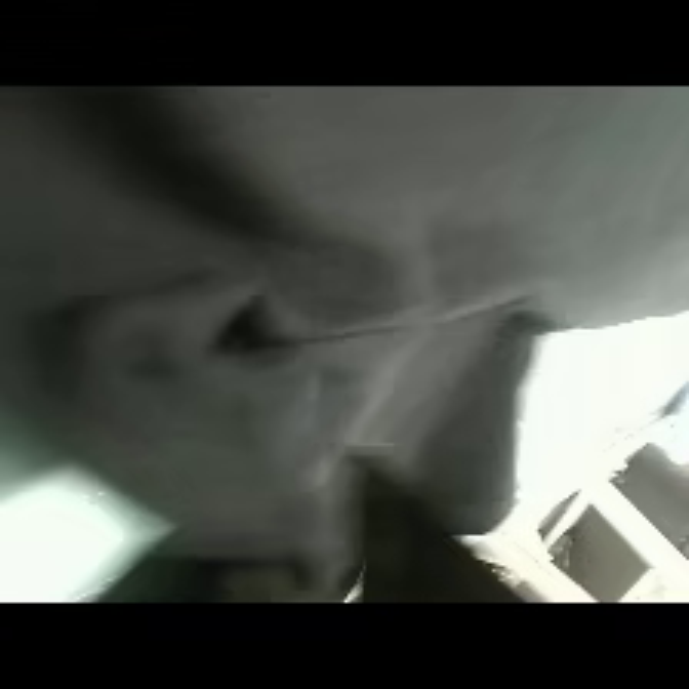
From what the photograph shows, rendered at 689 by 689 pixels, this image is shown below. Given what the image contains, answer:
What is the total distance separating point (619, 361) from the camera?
16.98 inches

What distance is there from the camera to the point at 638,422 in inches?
24.62

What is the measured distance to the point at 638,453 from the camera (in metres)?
0.64

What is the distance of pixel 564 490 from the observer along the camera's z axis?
0.58 m

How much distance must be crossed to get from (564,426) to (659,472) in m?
0.24

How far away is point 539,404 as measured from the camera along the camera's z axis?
1.192 feet

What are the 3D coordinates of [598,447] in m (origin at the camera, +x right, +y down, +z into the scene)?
(0.212, 0.070, 0.565)

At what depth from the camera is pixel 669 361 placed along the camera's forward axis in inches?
21.82

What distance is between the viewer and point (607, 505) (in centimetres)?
55.5

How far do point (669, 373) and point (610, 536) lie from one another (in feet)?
0.46

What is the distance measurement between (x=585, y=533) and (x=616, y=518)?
0.222 ft

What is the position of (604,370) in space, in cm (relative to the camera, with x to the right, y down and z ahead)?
(16.0, 0.8, 41.7)

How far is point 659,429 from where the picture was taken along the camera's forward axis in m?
0.69

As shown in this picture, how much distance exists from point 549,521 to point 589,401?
8.50 inches

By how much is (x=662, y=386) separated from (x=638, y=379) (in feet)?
0.37

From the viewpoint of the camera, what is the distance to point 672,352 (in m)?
0.54

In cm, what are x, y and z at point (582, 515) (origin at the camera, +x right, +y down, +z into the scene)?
(21.4, 13.0, 60.4)
